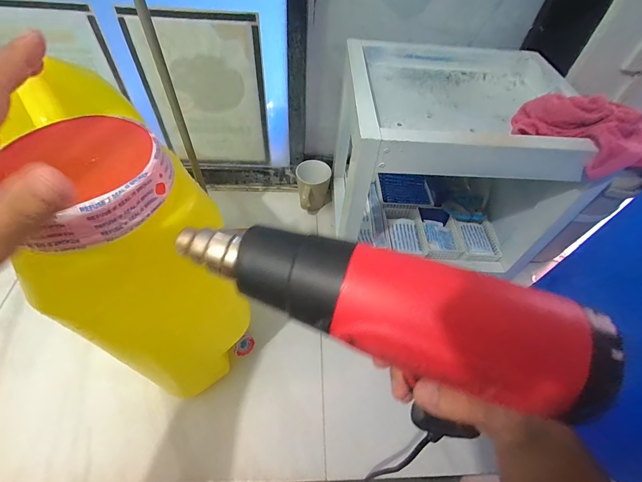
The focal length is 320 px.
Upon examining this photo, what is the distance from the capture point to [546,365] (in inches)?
6.62

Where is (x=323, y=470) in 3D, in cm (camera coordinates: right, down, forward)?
(0.4, 34.8, 48.3)

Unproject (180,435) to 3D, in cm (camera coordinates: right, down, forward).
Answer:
(-21.7, 29.9, 49.1)

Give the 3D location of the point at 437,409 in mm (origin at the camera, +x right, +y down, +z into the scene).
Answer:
(78, 113, 213)

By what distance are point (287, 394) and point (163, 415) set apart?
0.640ft

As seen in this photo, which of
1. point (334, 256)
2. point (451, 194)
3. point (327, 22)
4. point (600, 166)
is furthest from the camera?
point (451, 194)

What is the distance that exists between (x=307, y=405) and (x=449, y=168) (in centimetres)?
42.4

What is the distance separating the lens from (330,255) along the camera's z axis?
21.8 cm

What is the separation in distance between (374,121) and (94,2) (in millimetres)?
728

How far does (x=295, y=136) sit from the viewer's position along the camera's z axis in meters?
0.700

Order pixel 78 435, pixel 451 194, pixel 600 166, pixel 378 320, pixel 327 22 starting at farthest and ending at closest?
pixel 451 194, pixel 327 22, pixel 78 435, pixel 600 166, pixel 378 320

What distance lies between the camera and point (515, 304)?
191 millimetres

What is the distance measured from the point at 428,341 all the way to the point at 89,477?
0.557 meters

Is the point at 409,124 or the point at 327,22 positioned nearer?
the point at 409,124

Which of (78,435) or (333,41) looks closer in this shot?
(78,435)

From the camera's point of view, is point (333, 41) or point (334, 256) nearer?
point (334, 256)

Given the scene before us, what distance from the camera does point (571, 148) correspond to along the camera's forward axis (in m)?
0.405

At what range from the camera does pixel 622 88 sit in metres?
0.569

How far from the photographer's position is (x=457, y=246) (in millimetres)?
642

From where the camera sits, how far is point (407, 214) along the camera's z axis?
2.276 ft

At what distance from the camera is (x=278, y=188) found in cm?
83.2

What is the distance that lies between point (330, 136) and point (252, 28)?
0.273m

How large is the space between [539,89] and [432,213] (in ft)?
0.897
